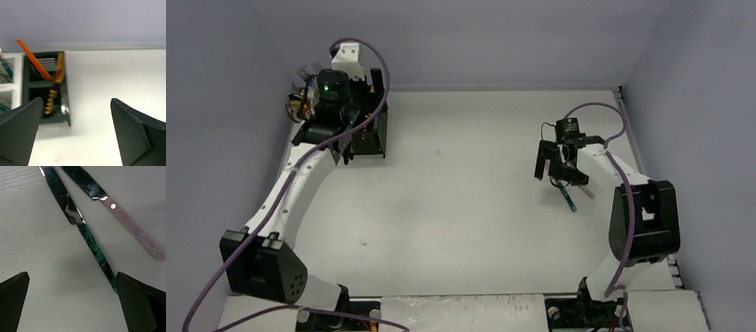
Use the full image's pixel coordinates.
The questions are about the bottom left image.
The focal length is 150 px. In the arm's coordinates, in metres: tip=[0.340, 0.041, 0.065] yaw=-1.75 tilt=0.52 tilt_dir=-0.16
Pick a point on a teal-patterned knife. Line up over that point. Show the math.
Teal-patterned knife: pixel (97, 249)
Where the gripper would land: (72, 255)
Error right in the picture ~ 0.033 m
Error up in the picture ~ 0.009 m
Picture right, in the arm's axes = (cos(yaw), sin(yaw)) = (cos(-1.75), sin(-1.75)) = (-0.178, -0.984)
Picture up, in the arm's axes = (-sin(yaw), cos(yaw)) = (0.984, -0.178)
Move = error right * picture right + error up * picture up = 0.033 * (-0.178, -0.984) + 0.009 * (0.984, -0.178) = (0.003, -0.034) m
Target = tip + move = (0.340, 0.041) + (0.003, -0.034) = (0.343, 0.007) m
Distance to move = sqrt(0.003**2 + (-0.034)**2) = 0.034 m
Lined up before moving (within 0.02 m)? 0.034 >= 0.02, so no
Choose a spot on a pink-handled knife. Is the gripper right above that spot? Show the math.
Pink-handled knife: pixel (133, 227)
Where the gripper would land: (72, 255)
Error right in the picture ~ 0.077 m
Error up in the picture ~ 0.038 m
Picture right, in the arm's axes = (cos(yaw), sin(yaw)) = (cos(-1.75), sin(-1.75)) = (-0.178, -0.984)
Picture up, in the arm's axes = (-sin(yaw), cos(yaw)) = (0.984, -0.178)
Move = error right * picture right + error up * picture up = 0.077 * (-0.178, -0.984) + 0.038 * (0.984, -0.178) = (0.024, -0.083) m
Target = tip + move = (0.340, 0.041) + (0.024, -0.083) = (0.364, -0.042) m
Distance to move = sqrt(0.024**2 + (-0.083)**2) = 0.086 m
Lined up (within 0.02 m)? 0.086 >= 0.02, so no
